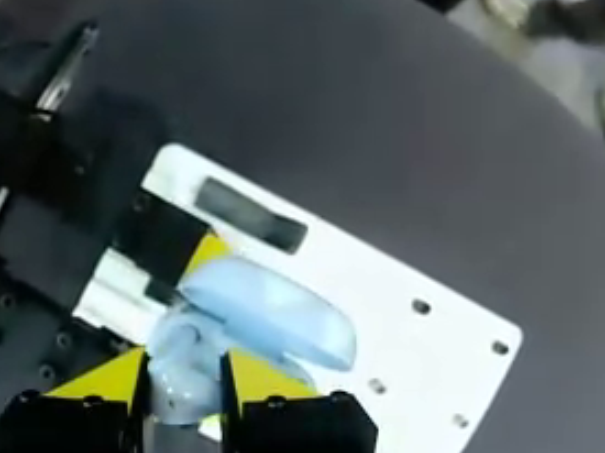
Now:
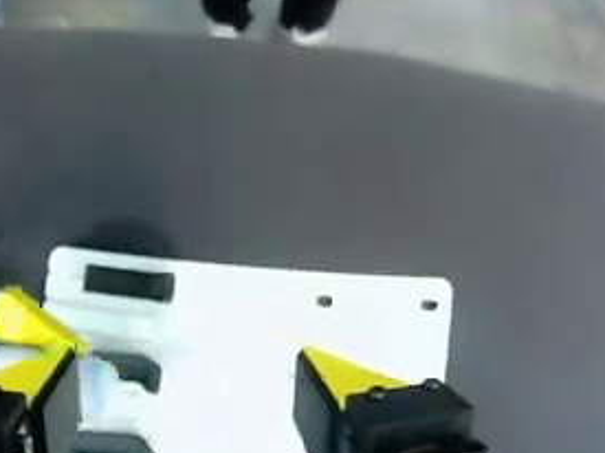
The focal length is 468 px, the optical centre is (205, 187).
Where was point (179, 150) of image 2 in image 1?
[337, 93]
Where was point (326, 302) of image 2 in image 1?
[423, 309]
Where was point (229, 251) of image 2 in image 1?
[351, 220]
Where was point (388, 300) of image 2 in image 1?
[470, 328]
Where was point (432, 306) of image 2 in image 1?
[502, 350]
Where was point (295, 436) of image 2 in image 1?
hidden
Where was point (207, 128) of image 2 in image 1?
[373, 83]
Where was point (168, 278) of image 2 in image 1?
[300, 228]
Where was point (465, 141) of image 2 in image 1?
[582, 207]
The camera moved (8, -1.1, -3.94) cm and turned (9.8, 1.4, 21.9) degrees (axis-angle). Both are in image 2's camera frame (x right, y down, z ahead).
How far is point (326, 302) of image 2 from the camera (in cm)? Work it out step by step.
Same point in image 1: (423, 309)
Lens distortion: too large to triangulate
Depth ≈ 30.8 cm
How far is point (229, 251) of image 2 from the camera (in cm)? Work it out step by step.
Same point in image 1: (351, 220)
Lens distortion: small
Corrected for the turn = (351, 220) rotated by (-9.8, -1.4, -21.9) degrees = (358, 244)
Shift in x = 358 - 229 = 129 px
Pixels from centre = 358 - 205 = 153 px
Depth = (focal length · move right - pixels from centre · move ahead) / shift = (468 · 8 - 153 · (-3.94)) / 129 = (3744 - (-602.82)) / 129 = 4346.82 / 129 = 33.7 cm
